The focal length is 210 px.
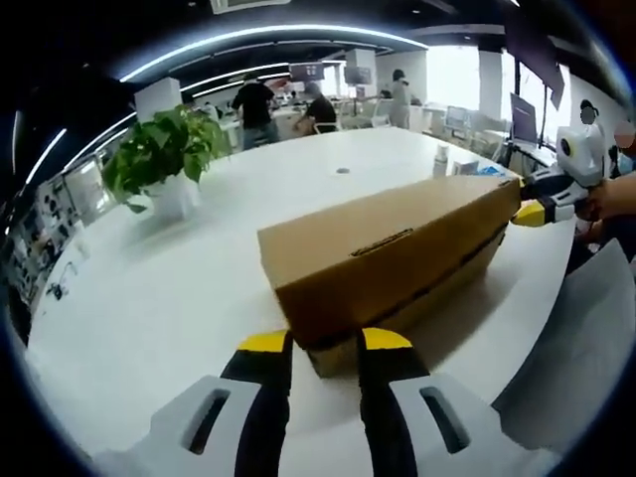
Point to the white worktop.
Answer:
(149, 298)

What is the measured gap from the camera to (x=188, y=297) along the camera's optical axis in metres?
0.27

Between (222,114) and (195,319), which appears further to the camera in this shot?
(222,114)

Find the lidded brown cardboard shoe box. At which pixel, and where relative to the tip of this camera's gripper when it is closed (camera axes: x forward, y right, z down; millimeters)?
[397, 248], offset (-17, 41, -44)

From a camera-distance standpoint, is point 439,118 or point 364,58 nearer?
point 439,118

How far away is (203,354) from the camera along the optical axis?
0.20m

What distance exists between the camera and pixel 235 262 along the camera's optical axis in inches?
12.74

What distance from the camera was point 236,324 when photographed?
233mm

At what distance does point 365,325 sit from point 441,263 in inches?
2.73

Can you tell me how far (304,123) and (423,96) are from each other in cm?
377.5

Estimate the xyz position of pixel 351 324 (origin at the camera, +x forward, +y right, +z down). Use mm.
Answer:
(110, 14, 49)

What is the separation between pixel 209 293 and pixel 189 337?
0.256ft

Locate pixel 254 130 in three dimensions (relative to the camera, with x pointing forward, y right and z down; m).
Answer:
(2.413, -0.936, -1.398)

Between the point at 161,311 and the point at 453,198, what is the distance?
1.348 feet

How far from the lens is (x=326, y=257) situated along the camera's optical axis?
0.11m

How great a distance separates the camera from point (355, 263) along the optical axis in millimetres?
99

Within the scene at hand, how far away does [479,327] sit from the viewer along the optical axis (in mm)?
191

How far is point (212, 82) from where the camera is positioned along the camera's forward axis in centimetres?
419.2

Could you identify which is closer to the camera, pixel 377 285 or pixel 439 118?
pixel 377 285
